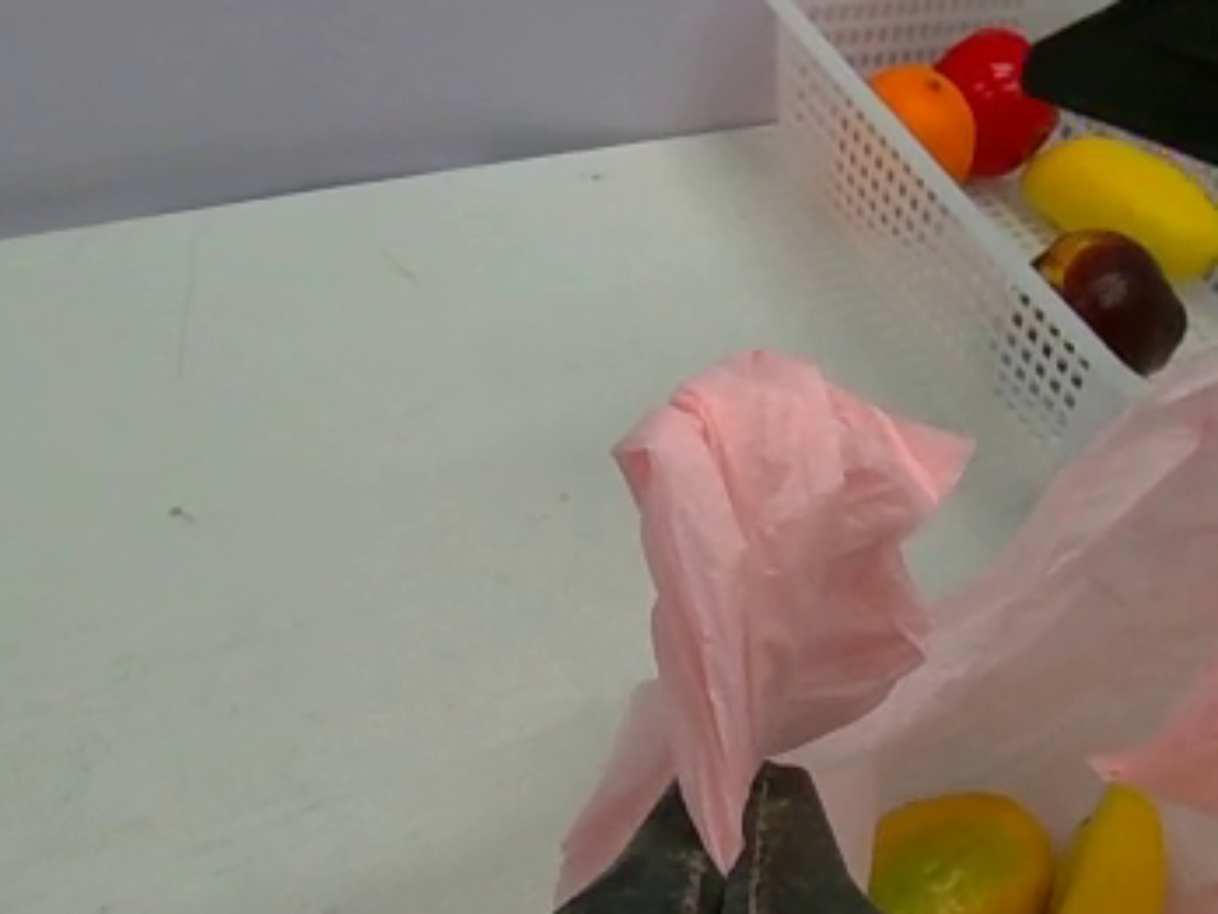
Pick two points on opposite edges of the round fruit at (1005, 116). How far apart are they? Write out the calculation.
Actual size ≈ 7.6 cm
Opposite edges: (974, 32), (1023, 163)
Apparent size = √((1023 − 974)² + (163 − 32)²) = 140 px
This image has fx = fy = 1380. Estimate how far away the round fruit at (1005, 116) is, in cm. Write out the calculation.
Distance = focal length × actual size ÷ apparent size = 1380 × 7.6 ÷ 140 = 74.9 cm
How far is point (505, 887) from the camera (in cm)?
47.7
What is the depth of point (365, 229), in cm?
65.0
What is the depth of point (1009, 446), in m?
0.68
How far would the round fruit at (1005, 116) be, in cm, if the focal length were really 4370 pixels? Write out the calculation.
Distance = focal length × actual size ÷ apparent size = 4370 × 7.6 ÷ 140 = 237.2 cm
